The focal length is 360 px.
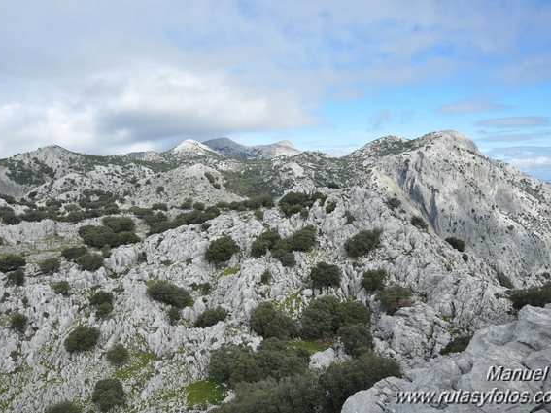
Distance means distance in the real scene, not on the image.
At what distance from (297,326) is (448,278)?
18498 millimetres

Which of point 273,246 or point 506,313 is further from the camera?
point 273,246

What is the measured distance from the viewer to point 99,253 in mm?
57460

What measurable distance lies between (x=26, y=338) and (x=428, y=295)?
1838 inches

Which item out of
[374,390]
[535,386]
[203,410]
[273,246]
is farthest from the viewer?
[273,246]

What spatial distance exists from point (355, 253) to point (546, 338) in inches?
1267

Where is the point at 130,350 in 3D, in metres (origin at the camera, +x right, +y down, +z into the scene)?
(-16.10, 16.02, 39.88)

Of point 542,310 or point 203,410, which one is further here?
point 203,410

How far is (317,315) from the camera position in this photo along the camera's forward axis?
42022 millimetres

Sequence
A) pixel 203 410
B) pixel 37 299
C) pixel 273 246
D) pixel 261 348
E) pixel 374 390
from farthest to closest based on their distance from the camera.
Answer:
pixel 273 246 → pixel 37 299 → pixel 261 348 → pixel 203 410 → pixel 374 390

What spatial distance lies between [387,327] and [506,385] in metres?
22.3

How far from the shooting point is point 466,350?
871 inches

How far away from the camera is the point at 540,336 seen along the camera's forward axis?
812 inches

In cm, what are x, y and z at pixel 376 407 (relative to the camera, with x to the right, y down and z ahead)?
(530, 1058, 1900)

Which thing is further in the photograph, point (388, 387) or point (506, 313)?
point (506, 313)

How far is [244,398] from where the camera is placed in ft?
90.7

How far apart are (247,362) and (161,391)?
8874 mm

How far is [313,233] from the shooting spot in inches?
2237

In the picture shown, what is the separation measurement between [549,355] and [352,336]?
20.7 m

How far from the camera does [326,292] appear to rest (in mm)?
47201

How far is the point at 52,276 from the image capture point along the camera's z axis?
48.9 meters

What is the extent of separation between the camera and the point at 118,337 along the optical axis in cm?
4083

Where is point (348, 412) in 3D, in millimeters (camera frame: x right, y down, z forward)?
(3804, 10785, 18899)
